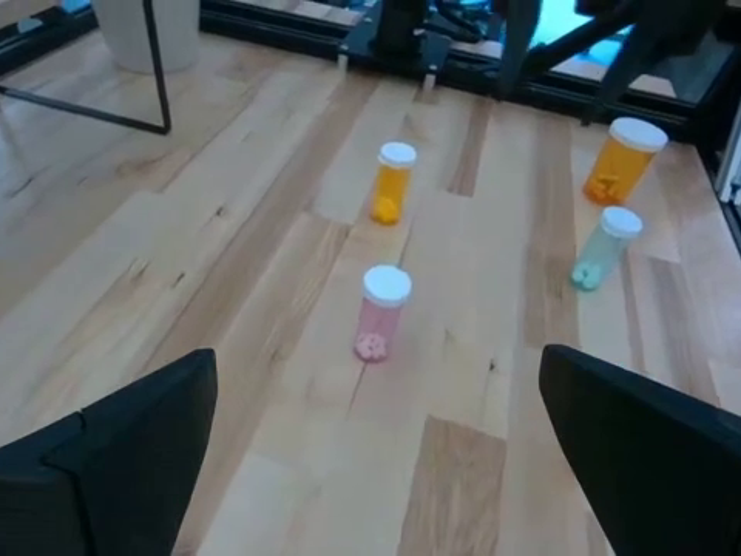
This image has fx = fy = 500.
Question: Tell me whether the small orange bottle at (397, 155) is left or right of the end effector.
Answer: right

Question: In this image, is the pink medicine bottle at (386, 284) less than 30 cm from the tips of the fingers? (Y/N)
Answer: Y

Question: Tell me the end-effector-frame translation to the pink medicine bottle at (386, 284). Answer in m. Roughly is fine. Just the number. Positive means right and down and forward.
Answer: [0.02, 0.04, 0.16]

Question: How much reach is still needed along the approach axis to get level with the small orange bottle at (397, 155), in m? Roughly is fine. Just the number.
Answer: 0.28

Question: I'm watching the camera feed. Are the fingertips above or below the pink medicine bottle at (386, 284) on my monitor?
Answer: below

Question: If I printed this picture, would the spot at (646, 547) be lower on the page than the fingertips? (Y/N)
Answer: Y

